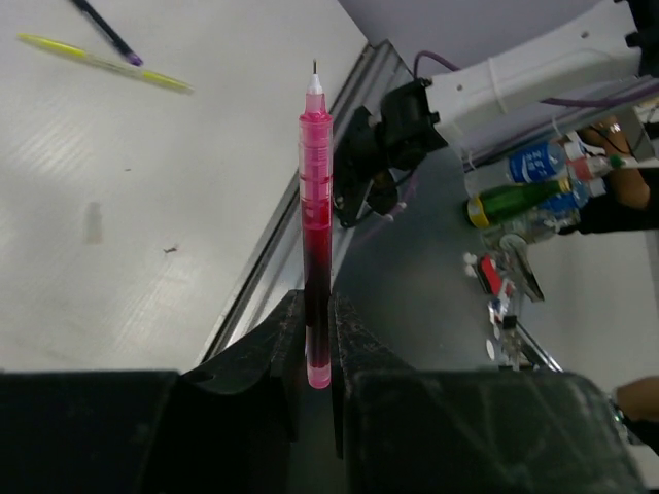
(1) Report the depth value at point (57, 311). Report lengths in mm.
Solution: Looks like 293 mm.
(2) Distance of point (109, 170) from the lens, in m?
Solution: About 0.343 m.
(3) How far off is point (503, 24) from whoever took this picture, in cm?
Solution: The camera is 65.3 cm from point (503, 24).
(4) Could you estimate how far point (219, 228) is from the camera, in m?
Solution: I'd say 0.405 m.
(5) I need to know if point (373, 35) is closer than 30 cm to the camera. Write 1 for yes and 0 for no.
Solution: 0
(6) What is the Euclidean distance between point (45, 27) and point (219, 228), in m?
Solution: Approximately 0.219 m.
